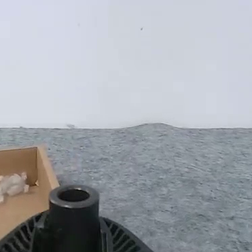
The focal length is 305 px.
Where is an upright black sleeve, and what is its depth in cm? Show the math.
Location: (74, 212)
Edge pixels: (51, 236), (99, 236)
Apparent size = 99 - 51 = 48 px
Physical size ~ 1.8 cm
Depth = focal length * physical size / apparent size = 305 * 1.8 / 48 = 11.4 cm
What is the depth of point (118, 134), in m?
0.409
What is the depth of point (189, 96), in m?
0.416
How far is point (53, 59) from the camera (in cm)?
39.8
